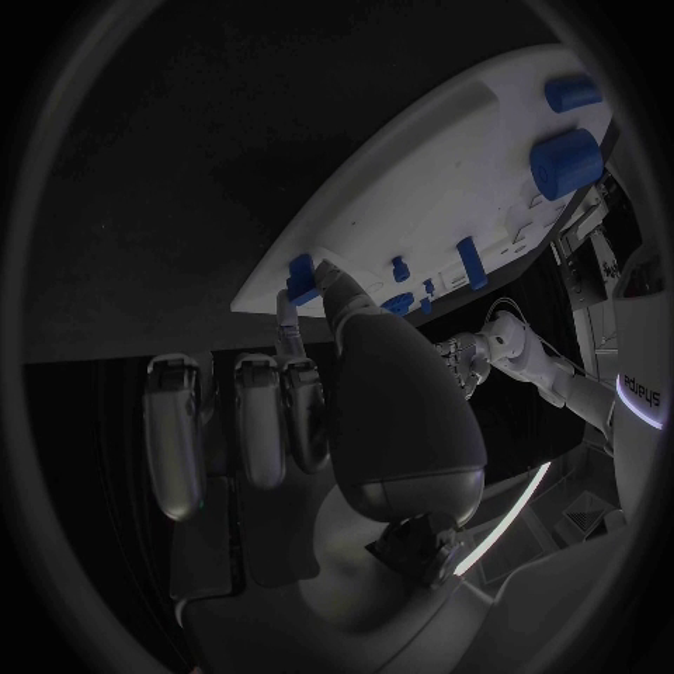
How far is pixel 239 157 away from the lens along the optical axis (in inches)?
2.56

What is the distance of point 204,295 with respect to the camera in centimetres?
14.6

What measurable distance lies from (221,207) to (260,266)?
0.159ft

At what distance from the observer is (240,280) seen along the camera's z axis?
14.4 cm

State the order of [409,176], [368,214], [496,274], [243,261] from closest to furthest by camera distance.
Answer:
[409,176], [368,214], [243,261], [496,274]

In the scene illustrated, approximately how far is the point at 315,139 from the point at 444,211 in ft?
0.300

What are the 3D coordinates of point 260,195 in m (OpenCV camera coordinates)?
(-0.038, -0.060, 0.086)

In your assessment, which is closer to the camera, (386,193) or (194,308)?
(386,193)

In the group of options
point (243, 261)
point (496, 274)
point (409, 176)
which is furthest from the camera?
point (496, 274)

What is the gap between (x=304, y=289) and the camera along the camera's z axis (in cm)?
12.4

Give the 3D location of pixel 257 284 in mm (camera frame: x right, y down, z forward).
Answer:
(-60, -34, 146)

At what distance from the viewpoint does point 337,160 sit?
8.0 centimetres

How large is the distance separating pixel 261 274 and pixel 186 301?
8.1 cm

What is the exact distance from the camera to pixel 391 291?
10.05 inches

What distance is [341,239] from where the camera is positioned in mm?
116

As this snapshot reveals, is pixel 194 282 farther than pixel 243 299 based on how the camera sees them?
No

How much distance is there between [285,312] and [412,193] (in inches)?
4.26

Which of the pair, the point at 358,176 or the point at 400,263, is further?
the point at 400,263

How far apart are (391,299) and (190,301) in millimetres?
269

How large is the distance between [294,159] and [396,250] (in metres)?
0.094

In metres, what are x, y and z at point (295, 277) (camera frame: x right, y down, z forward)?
(-0.025, -0.033, 0.128)

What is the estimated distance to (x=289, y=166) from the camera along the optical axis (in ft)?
0.251

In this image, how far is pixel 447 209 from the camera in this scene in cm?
10.3
